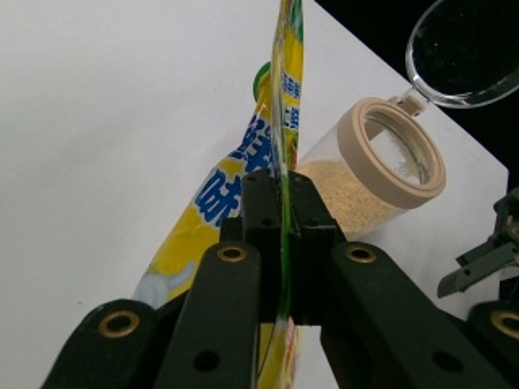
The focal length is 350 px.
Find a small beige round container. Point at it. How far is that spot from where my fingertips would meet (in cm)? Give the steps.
Where the fingertips would meet: pixel (269, 200), depth ≈ 11.2 cm
Small beige round container: pixel (373, 166), depth ≈ 20.8 cm
Forward = object depth - fingertip depth = 20.8 - 11.2 = 9.6 cm
Right of the fingertips ≈ 7.0 cm
Down from the fingertips ≈ -1.9 cm
Total distance = √(forward² + right² + down²) = √(9.6² + 7.0² + (-1.9)²) = 12.0 cm
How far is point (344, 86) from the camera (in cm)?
41.4
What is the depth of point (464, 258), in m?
0.19
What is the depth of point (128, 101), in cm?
27.0
